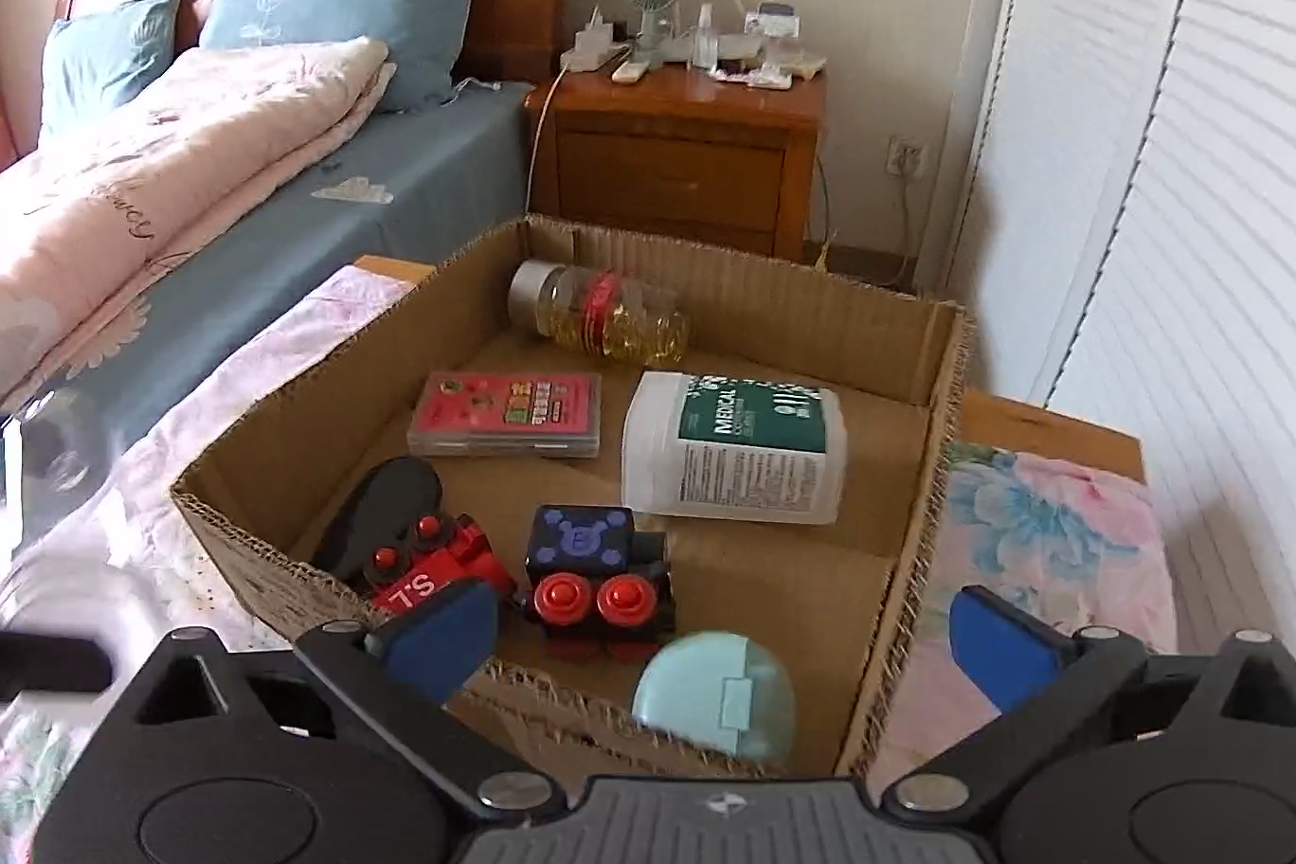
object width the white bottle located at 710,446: 8.3 cm
